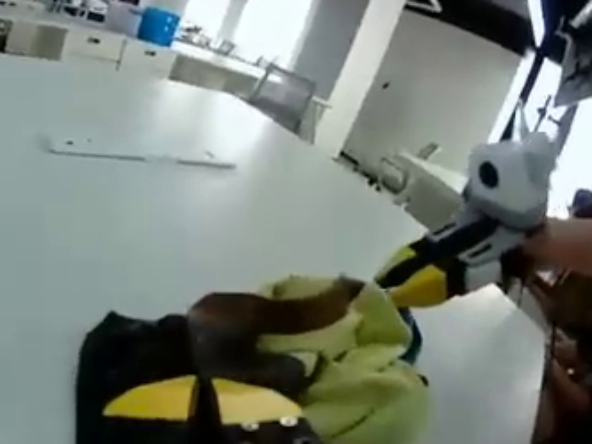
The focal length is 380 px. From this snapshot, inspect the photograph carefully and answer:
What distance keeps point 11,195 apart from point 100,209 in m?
0.089

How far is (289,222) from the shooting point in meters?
0.498

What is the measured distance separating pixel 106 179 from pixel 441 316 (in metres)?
0.459

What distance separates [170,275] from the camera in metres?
0.289

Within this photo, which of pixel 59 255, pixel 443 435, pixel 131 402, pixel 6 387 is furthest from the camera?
pixel 443 435

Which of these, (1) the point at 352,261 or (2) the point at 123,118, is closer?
(1) the point at 352,261

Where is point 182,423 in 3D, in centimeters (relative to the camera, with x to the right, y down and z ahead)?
(-2.6, 5.1, 8.2)

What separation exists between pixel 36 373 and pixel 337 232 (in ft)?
1.454

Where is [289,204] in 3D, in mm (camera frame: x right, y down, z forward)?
(-9, -26, 553)

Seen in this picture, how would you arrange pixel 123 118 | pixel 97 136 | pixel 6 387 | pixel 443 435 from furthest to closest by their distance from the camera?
pixel 123 118 → pixel 97 136 → pixel 443 435 → pixel 6 387

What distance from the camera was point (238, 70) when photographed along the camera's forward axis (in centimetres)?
312.0

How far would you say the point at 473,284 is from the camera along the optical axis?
0.947 feet

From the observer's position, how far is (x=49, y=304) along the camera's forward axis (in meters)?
0.200

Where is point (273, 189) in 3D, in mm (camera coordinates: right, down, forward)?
(-34, -49, 573)

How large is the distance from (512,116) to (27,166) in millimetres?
1080

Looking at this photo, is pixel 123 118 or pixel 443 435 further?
pixel 123 118

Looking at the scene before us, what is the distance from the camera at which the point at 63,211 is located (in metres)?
0.287

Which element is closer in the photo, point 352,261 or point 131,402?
point 131,402

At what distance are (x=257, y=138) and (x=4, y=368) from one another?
0.738 m

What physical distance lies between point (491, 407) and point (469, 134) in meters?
4.718

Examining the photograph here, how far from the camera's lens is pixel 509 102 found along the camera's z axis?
406.4 cm

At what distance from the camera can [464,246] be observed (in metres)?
0.304

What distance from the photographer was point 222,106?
997mm
